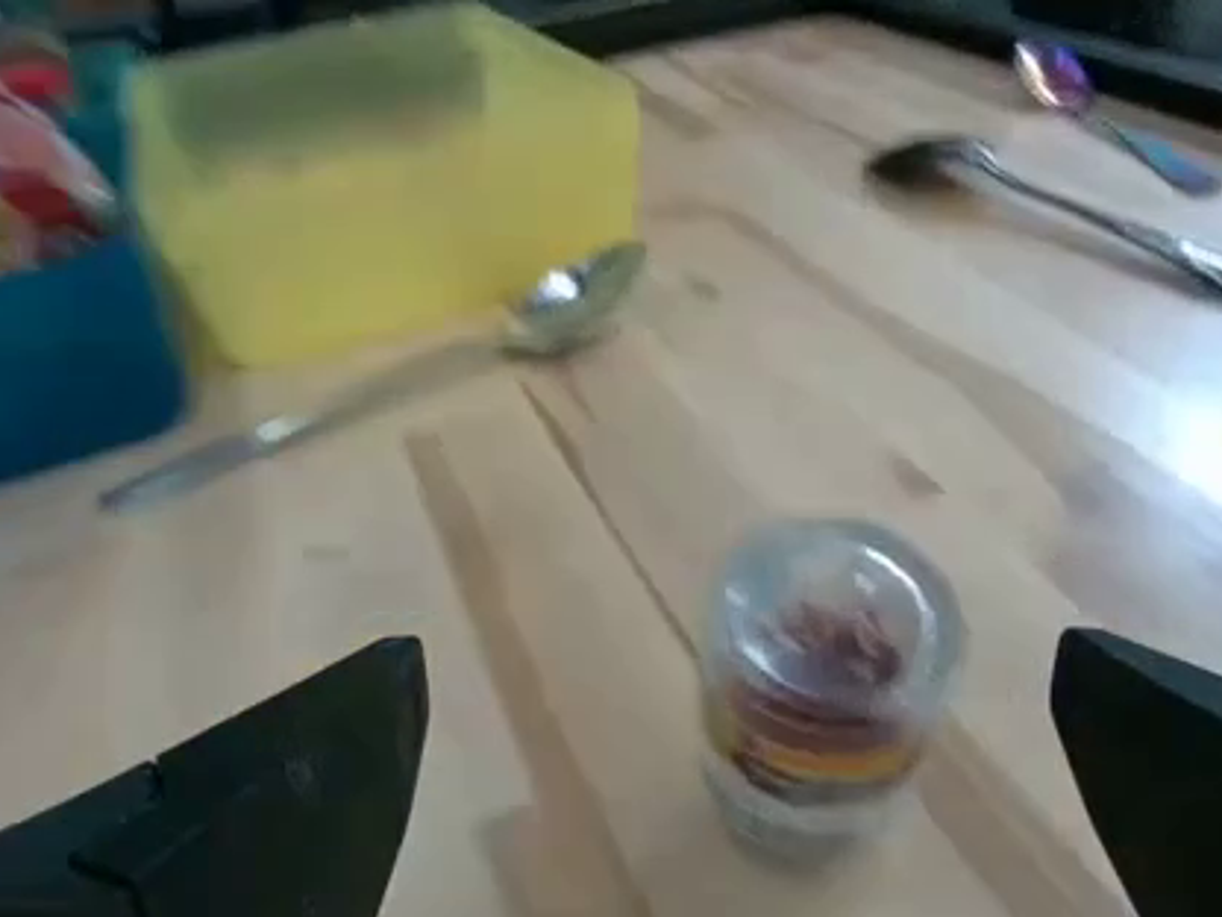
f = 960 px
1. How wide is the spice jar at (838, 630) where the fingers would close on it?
1.5 in
